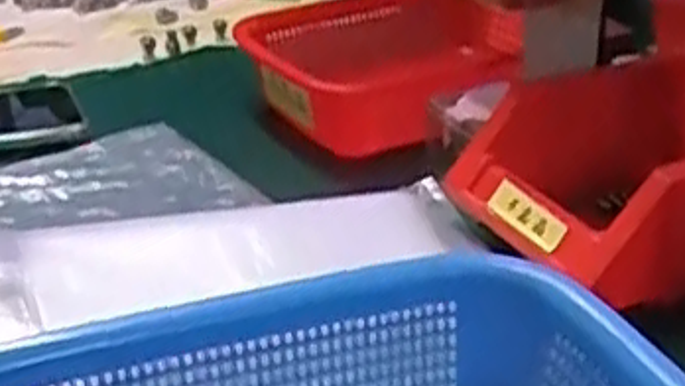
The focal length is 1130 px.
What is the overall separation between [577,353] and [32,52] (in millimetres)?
559

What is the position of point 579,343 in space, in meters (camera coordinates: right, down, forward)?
(0.089, 0.056, 0.419)

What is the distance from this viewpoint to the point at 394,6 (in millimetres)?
869

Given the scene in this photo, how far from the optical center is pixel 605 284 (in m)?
0.50

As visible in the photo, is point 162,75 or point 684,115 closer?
point 684,115

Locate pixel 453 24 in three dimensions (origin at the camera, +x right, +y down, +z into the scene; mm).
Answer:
(80, -121, 815)

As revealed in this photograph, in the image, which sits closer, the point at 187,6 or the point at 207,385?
the point at 207,385

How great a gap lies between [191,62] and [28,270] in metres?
0.36

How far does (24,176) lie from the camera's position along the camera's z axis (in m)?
0.68

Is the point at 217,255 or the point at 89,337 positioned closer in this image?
the point at 89,337

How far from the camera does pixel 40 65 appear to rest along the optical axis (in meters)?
0.86

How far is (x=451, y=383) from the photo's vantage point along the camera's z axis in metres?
0.46

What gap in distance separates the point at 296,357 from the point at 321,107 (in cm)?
27.2

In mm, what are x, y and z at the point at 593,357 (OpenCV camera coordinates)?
(93, 61, 416)

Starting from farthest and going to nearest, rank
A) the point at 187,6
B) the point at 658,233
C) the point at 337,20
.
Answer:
the point at 187,6 > the point at 337,20 > the point at 658,233

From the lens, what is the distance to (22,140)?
68.1 cm

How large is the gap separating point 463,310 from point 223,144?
339 millimetres

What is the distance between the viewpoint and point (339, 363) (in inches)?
17.29

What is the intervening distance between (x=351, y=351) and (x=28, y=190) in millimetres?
275

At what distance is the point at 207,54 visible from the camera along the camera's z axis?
85.5 cm

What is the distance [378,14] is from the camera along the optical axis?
2.818ft

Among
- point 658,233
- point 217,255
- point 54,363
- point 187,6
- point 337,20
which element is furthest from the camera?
point 187,6

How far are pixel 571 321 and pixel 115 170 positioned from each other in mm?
340
